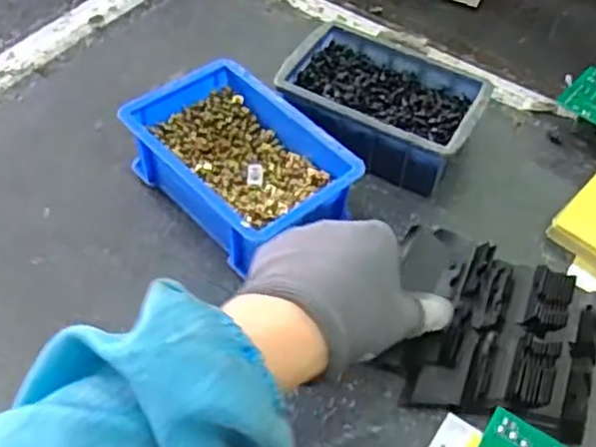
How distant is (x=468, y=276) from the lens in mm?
445

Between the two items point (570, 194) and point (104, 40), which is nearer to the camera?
point (570, 194)

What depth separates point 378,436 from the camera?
1.268 feet

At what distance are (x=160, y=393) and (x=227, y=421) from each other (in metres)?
0.028

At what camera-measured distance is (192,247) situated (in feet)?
1.539

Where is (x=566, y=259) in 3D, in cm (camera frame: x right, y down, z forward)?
(19.3, 2.6, 48.2)

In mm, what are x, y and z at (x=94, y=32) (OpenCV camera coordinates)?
(-183, -172, 620)

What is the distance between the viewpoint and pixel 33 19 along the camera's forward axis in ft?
2.081

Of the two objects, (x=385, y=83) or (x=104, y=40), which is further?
(x=104, y=40)

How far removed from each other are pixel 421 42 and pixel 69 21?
0.324 m

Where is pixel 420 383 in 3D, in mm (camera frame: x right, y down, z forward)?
(74, 97, 408)

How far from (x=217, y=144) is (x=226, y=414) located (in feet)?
0.889

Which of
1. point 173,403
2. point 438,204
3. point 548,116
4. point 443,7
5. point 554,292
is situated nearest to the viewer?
point 173,403

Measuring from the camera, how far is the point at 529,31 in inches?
26.24

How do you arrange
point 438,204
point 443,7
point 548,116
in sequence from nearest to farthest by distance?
point 438,204 < point 548,116 < point 443,7

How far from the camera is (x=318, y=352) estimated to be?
31.5cm

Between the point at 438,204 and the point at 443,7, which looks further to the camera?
the point at 443,7

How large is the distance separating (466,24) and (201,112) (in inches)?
12.23

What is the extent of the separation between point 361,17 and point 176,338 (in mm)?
472

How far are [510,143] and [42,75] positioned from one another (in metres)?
0.395

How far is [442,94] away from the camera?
532mm

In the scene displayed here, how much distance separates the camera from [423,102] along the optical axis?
1.736ft

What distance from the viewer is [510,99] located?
23.54 inches
